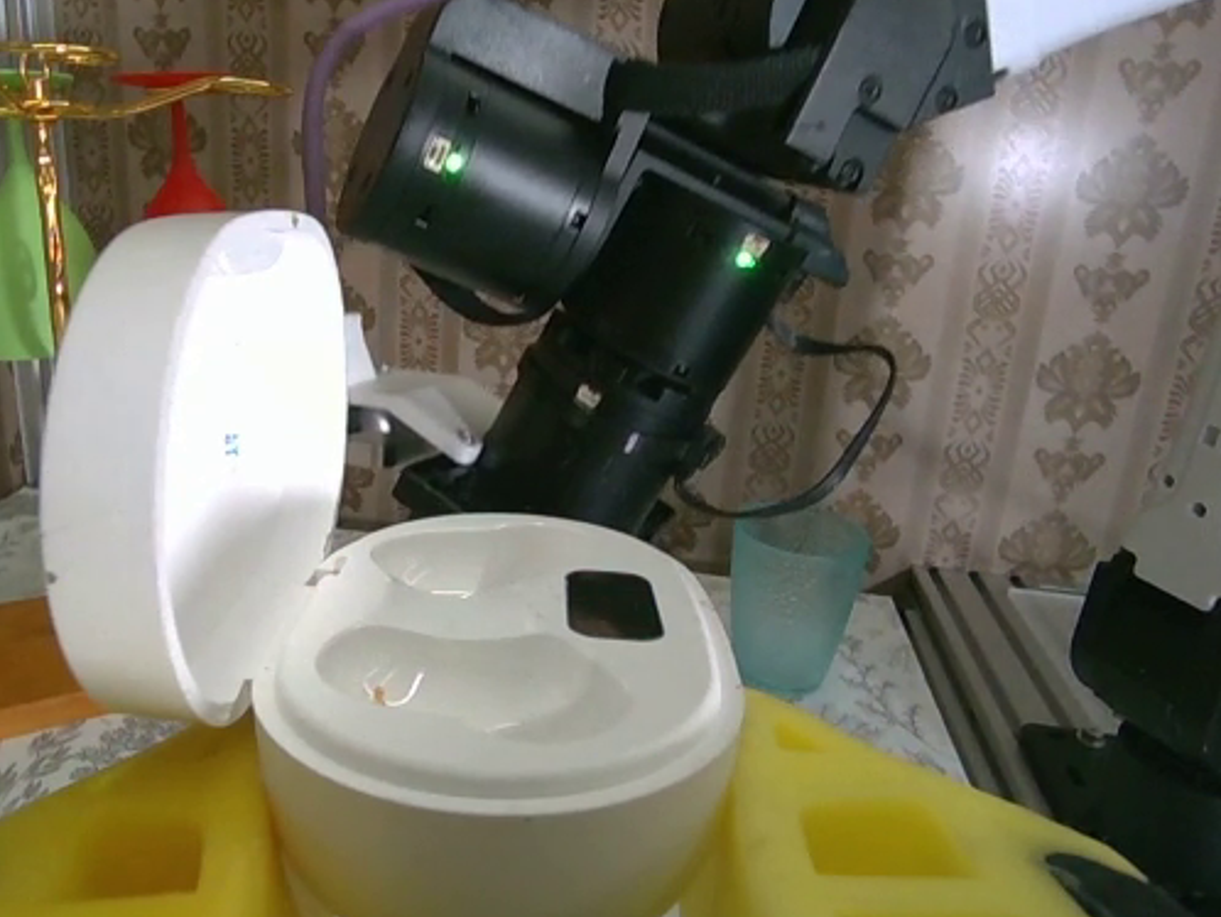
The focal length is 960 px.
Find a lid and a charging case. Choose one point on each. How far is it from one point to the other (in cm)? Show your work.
Lid: pixel (194, 430), depth ≈ 8.2 cm
Charging case: pixel (494, 700), depth ≈ 6.9 cm
Difference across the image ≈ 3.2 cm
Depth difference = 8.2 - 6.9 = 1.3 cm
Distance = sqrt(difference across the image^2 + depth difference^2) = sqrt(3.2^2 + 1.3^2) = 3.5 cm
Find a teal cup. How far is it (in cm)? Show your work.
Position in the image: (800, 565)
Edges: (731, 604), (852, 604)
Apparent size = 852 - 731 = 121 px
Actual size ≈ 6.7 cm
Depth = focal length * actual size / apparent size = 960 * 6.7 / 121 = 53.2 cm
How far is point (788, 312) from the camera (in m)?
0.703
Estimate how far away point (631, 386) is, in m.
0.266
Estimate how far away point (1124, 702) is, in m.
0.407
